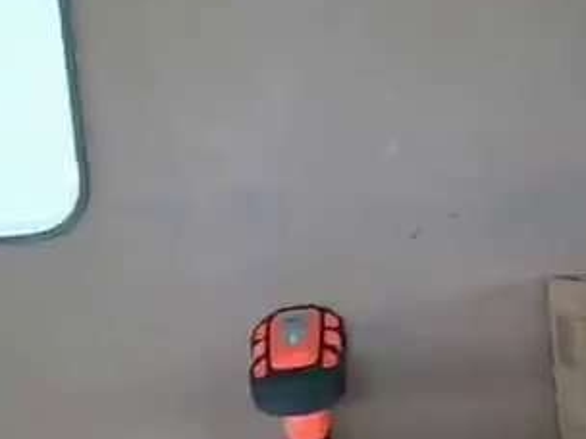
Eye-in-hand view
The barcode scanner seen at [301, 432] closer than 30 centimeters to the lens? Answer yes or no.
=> No.
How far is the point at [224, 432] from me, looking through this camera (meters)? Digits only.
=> 0.607
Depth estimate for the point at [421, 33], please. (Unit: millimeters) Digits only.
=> 603
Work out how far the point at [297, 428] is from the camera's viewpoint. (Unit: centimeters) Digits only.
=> 52.9
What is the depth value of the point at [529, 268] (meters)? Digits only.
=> 0.588
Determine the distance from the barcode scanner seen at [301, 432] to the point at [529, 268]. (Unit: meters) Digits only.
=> 0.225
